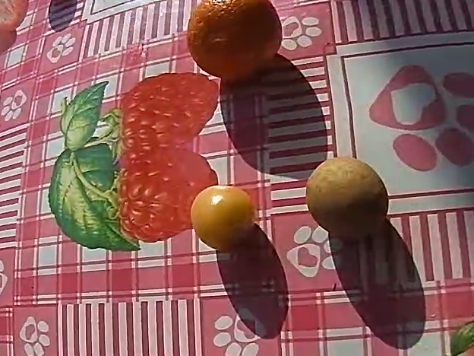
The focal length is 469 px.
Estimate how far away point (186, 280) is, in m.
0.18
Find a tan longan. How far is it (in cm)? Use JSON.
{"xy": [344, 194], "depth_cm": 14.5}
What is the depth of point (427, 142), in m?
0.16
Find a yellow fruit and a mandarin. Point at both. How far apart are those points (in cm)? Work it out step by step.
Yellow fruit: at (222, 215), depth ≈ 15.7 cm
Mandarin: at (233, 32), depth ≈ 15.8 cm
Difference across the image ≈ 6.8 cm
Depth difference = 15.8 - 15.7 = 0.1 cm
Distance = √(difference across the image² + depth difference²) = √(6.8² + 0.1²) = 6.8 cm
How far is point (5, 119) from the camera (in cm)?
21.8
